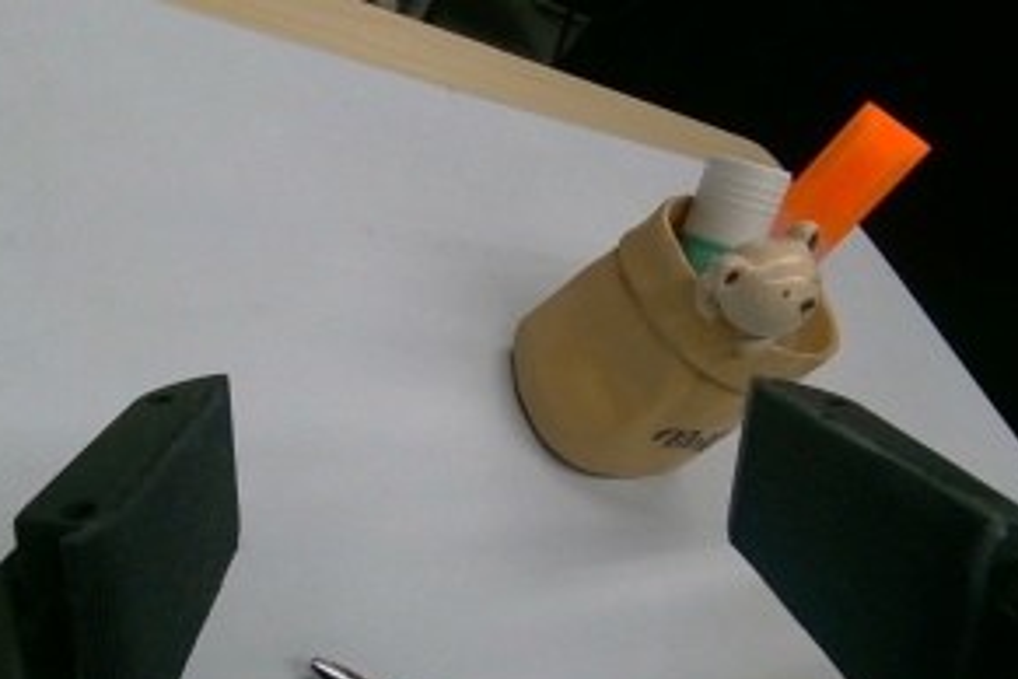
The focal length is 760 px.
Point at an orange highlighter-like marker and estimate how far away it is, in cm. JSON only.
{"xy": [851, 162], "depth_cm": 23.4}
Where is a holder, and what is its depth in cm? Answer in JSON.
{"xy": [648, 376], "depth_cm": 23.4}
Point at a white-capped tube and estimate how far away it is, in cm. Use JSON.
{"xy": [736, 197], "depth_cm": 22.9}
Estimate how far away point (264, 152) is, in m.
0.28
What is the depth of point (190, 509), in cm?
8.8
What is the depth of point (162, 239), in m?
0.23
